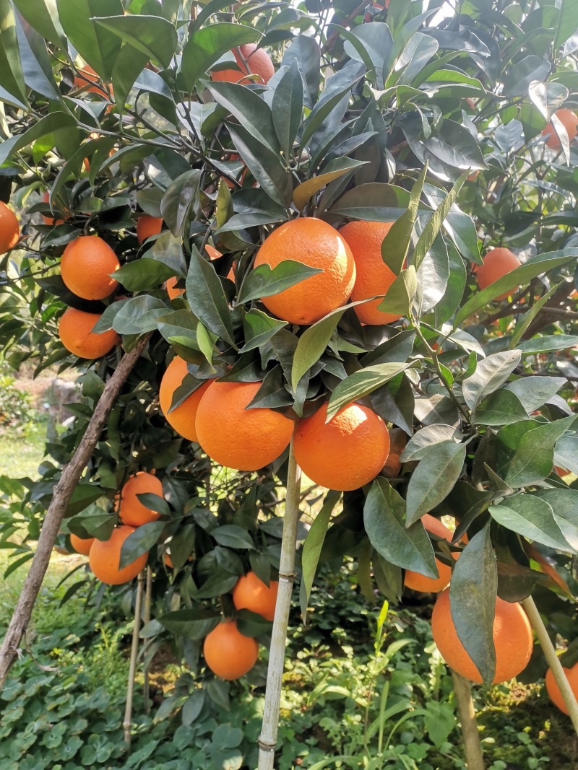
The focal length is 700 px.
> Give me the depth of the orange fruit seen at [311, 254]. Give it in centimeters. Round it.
approx. 50 cm
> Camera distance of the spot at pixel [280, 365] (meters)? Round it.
approx. 0.54 m
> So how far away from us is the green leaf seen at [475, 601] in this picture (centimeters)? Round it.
approx. 49 cm
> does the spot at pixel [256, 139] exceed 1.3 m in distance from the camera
no
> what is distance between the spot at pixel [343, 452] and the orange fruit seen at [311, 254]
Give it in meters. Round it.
approx. 0.15 m
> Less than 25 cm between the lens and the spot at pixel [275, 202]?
no
